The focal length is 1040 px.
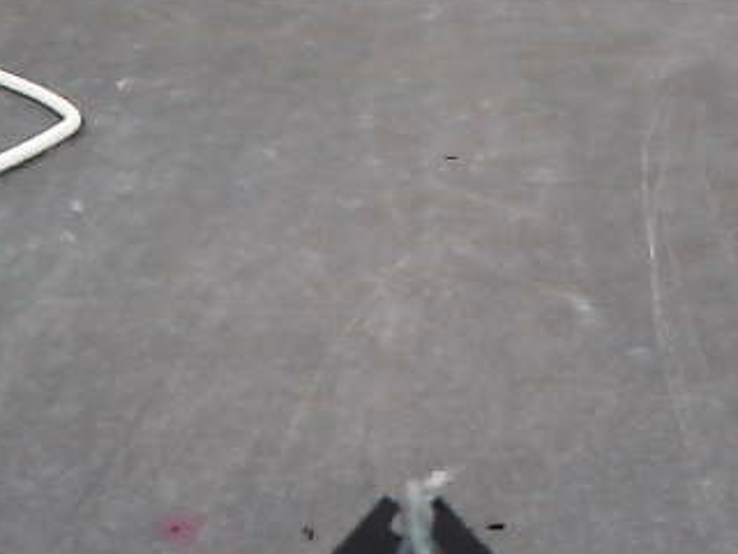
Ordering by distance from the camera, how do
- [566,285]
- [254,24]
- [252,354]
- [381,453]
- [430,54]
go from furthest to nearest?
1. [254,24]
2. [430,54]
3. [566,285]
4. [252,354]
5. [381,453]

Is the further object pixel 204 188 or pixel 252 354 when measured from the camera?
pixel 204 188

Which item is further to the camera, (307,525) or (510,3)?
(510,3)

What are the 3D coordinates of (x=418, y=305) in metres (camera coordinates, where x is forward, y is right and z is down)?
(0.385, 0.018, 0.011)

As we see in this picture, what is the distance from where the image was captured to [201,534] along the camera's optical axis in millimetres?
288

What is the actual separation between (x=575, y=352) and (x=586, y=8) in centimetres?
39.5

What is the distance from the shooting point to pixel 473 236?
430 millimetres

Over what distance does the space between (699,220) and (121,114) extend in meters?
0.29

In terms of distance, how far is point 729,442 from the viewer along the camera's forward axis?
12.56 inches

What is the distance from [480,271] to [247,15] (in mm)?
330

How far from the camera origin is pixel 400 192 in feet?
1.52

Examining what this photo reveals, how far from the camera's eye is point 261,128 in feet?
1.70

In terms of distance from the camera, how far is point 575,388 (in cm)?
34.3

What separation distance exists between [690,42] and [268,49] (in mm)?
256

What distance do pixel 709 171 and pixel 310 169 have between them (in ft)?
0.61

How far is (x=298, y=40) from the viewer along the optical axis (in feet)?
2.07

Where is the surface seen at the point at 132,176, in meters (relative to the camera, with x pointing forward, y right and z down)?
(0.473, -0.105, -0.045)

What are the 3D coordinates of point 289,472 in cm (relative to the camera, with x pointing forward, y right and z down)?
(30.9, -2.4, 5.8)

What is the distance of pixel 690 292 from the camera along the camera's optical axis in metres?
0.39

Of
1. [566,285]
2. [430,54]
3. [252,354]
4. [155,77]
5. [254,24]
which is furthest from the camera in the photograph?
[254,24]

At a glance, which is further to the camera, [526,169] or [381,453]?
[526,169]

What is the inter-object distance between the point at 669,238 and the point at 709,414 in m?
0.12

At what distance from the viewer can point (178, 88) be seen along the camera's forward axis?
0.56m
